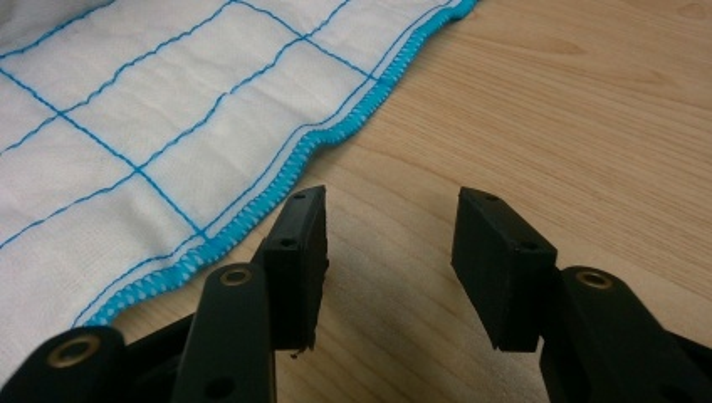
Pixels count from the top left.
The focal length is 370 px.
The picture puts the point at column 513, row 262 at a depth of 2.7 inches.
The picture puts the point at column 632, row 135 at a depth of 5.5 inches.
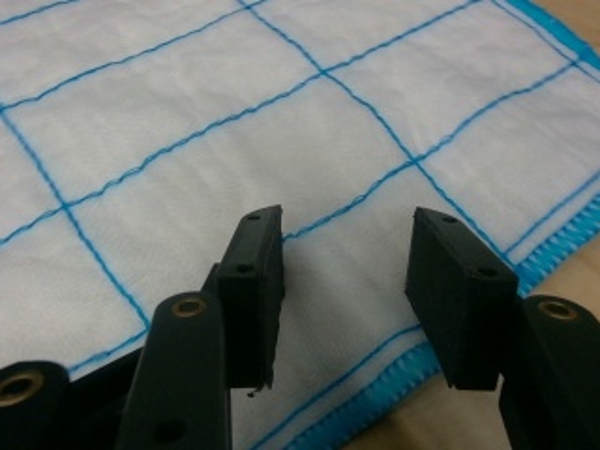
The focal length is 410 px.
The picture puts the point at column 72, row 92 at a depth of 5.7 inches.
The picture puts the point at column 439, row 19 at a depth of 6.4 inches.
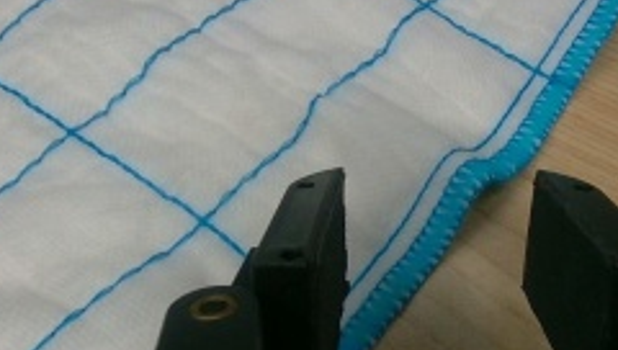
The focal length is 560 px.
The picture puts the point at column 505, row 21 at a depth of 6.3 inches.
The picture puts the point at column 96, row 127 at a depth of 6.2 inches.
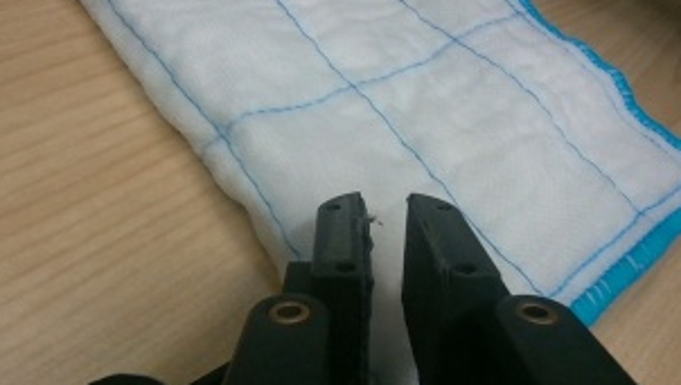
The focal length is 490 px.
The picture puts the point at column 506, row 253 at a depth of 4.6 inches.
The picture puts the point at column 249, row 228 at a depth of 4.6 inches.
